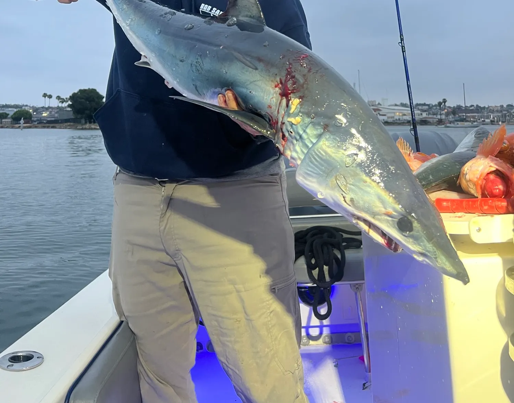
Give me the range from the camera to the coiled black rope. (in metres) A rough figure will do. Format: JSON Answer: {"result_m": 2.1}
What is the real-world size of the coiled black rope at its longest, in metres? A rough figure will do. Format: JSON Answer: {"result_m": 0.3}
